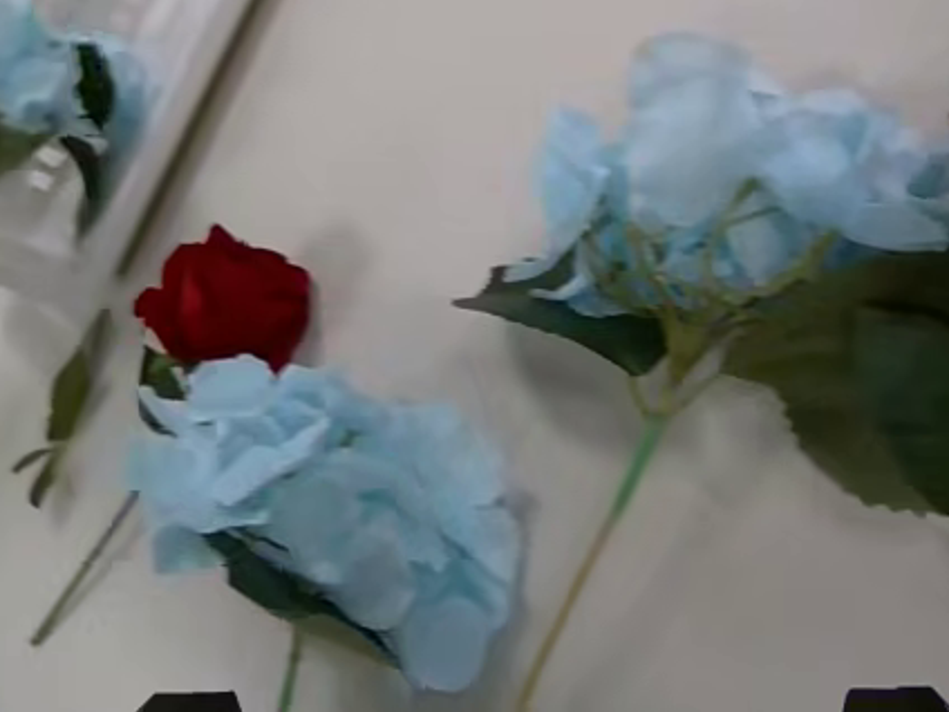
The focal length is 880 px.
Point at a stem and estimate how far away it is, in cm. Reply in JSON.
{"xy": [612, 518], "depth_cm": 30.0}
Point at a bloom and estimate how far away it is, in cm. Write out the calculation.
Position in the image: (220, 294)
Opposite edges: (162, 273), (298, 341)
Apparent size = √((298 - 162)² + (341 - 273)²) = 152 px
True size ≈ 7.9 cm
Depth = focal length · true size / apparent size = 880 · 7.9 / 152 = 45.7 cm
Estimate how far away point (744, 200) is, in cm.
24.4
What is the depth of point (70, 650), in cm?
52.7
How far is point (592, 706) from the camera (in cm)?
28.7
